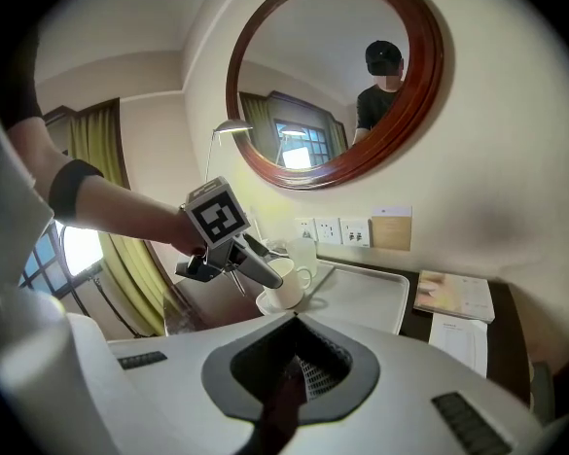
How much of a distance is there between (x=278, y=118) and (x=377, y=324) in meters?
0.622

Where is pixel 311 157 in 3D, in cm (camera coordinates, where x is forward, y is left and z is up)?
(40.7, -7.8, 20.6)

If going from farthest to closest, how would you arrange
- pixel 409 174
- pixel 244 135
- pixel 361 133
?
pixel 244 135
pixel 361 133
pixel 409 174

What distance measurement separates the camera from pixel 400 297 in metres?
0.231

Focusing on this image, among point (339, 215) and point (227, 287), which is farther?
point (227, 287)

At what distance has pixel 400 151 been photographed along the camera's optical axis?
0.249 metres

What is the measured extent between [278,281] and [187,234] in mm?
163

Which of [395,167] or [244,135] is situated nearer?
[395,167]

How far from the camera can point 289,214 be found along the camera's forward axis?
58.3 cm

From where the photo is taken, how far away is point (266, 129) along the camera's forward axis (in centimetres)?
49.2

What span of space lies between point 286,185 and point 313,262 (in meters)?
0.283

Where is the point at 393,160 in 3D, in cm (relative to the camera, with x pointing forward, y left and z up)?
(26.8, -24.3, 15.6)

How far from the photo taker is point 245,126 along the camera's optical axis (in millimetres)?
391

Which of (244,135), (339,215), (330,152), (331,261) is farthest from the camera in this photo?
(244,135)

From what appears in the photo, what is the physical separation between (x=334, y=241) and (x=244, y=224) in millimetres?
349

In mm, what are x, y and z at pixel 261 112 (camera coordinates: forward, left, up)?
(478, 93, 435)

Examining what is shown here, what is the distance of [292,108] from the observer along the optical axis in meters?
0.386

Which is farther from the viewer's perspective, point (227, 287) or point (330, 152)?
point (227, 287)

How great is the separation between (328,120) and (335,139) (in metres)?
0.057

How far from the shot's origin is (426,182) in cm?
22.9

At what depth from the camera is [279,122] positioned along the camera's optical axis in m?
0.441

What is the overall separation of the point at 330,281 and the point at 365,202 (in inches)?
9.05

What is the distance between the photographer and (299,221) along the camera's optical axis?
0.552 metres
